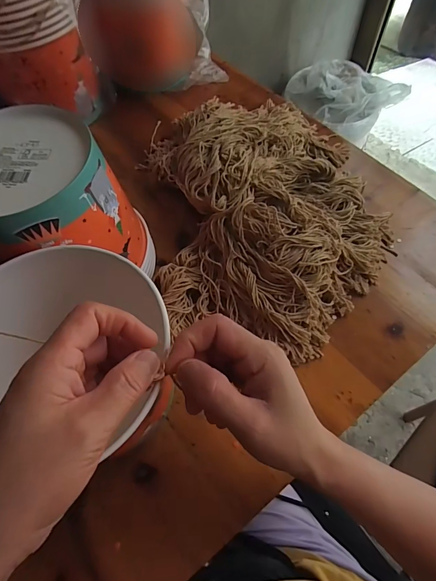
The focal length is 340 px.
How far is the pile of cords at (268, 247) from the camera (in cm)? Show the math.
Edges: (291, 105), (293, 363)
True span ≈ 30.9 cm
Span in pixels = √((293 − 291)² + (363 − 105)²) = 258 px
Distance from the camera = focal length × true span ÷ span in pixels = 340 × 30.9 ÷ 258 = 40.7 cm
